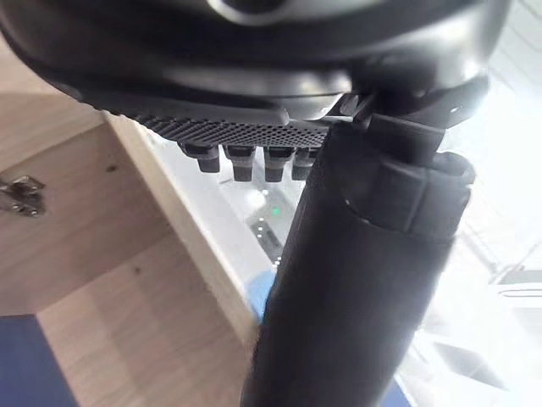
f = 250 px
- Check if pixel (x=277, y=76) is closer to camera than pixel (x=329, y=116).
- Yes.
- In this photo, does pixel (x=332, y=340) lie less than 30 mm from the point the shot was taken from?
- No.
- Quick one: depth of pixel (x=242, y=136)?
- It's roughly 87 mm from the lens.
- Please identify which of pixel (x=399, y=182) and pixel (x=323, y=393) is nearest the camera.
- Pixel (x=399, y=182) is closest.
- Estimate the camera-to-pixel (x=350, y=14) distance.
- 39 mm or so.
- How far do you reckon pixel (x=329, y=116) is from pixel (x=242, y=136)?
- 32 mm or so.
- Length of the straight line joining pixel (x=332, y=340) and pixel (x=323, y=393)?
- That's roughly 20 mm.
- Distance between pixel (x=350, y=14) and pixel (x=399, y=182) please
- roughly 29 mm
